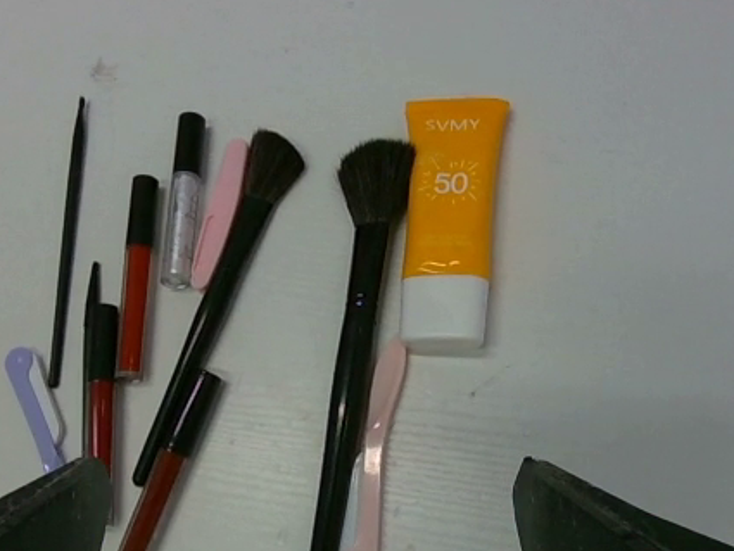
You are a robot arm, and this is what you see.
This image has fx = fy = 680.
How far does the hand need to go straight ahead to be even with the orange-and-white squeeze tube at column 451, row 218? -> 0.149 m
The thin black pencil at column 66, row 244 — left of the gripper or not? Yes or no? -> Yes
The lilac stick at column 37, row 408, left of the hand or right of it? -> Left
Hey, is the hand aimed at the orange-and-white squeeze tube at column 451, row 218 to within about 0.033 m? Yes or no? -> No
